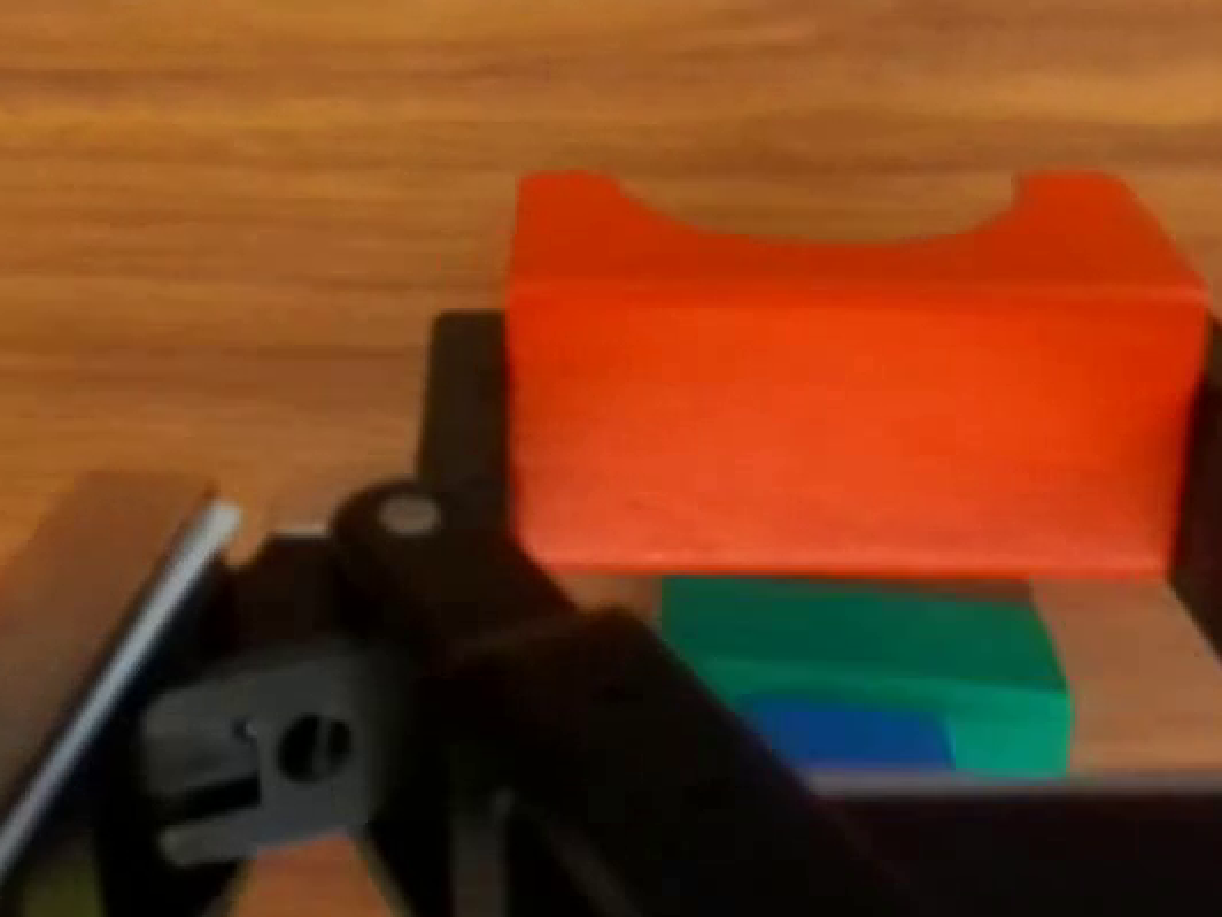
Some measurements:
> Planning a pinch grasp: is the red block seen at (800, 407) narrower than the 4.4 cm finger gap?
yep
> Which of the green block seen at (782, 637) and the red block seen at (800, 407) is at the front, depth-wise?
red block
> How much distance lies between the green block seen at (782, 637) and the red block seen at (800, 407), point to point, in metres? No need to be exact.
0.11
